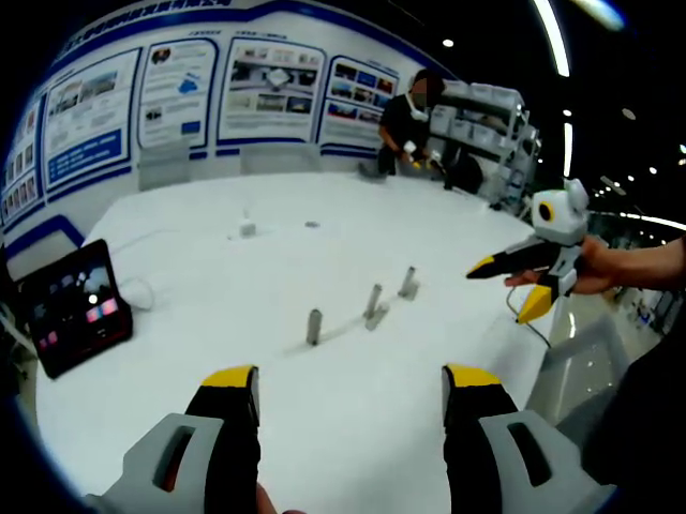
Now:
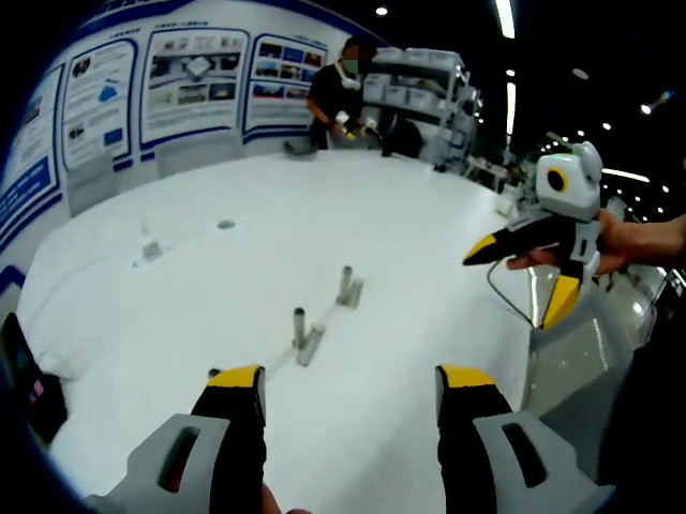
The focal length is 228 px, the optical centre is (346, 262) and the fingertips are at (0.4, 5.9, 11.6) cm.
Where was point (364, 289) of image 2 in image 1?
[420, 290]
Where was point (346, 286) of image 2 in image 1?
[407, 283]
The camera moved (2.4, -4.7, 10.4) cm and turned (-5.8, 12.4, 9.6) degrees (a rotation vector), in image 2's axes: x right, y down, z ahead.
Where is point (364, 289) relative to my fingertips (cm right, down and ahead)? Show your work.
In image 1: (420, 290)
Lens distortion: small
With the camera's turn undone = (420, 290) rotated by (5.8, -12.4, -9.6) degrees = (370, 258)
Parallax in y = 258 − 289 = -31 px
Pixels from centre = 258 − 262 = -4 px
Depth = (focal length × move down − pixels from centre × move ahead) / parallax = (228 × (-4.7) − (-4) × 10.4) / (-31) = (-1071.6 − (-41.6)) / (-31) = -1030 / (-31) = 33.2 cm
Right of the camera = (x − centre x) × depth / focal length = (364 − 346) × 33.2 / 228 = 2.6 cm
Down from the camera = (y − centre y) × depth / focal length = (289 − 262) × 33.2 / 228 = 3.9 cm
Offset = (right, down, depth) − fingertips = (2.6, 3.9, 33.2) − (0.4, 5.9, 11.6) = (2.2, -2.0, 21.6) cm
Would the fingertips close on that exact spot? no
